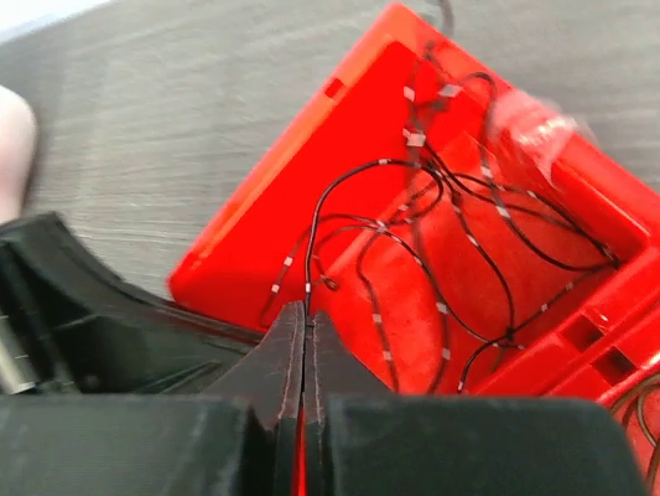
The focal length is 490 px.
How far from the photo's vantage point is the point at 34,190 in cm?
44.4

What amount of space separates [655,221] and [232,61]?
27.9 cm

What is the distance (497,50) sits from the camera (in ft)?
0.741

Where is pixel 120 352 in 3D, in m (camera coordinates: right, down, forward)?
(-0.077, 0.038, 0.174)

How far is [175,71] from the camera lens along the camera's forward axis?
35.7 centimetres

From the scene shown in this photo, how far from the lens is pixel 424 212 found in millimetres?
226

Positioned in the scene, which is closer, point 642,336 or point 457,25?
point 642,336

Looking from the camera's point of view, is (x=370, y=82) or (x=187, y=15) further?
(x=187, y=15)

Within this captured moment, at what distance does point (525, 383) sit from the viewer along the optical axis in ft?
0.408

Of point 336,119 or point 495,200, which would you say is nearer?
point 336,119

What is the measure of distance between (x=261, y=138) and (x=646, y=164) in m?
0.198

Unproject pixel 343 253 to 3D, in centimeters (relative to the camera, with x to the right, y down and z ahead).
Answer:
(0.6, 0.3, 23.5)

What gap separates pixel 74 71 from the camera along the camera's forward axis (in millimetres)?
442

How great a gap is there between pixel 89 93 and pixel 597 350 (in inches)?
17.33

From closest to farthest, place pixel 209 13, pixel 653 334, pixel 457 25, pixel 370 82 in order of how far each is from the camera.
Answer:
pixel 653 334 < pixel 370 82 < pixel 457 25 < pixel 209 13

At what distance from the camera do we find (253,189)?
0.180 m

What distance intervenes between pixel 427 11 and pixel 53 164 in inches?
14.01

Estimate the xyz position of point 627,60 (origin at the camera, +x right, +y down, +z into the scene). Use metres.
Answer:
(0.117, -0.074, 0.196)

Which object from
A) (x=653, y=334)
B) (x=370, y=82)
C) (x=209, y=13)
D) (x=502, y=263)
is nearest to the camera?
(x=653, y=334)

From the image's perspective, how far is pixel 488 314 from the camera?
203 millimetres

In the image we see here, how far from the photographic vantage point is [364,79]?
0.167 meters

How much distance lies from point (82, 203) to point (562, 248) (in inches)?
14.23

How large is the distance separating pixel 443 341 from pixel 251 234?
0.094 meters
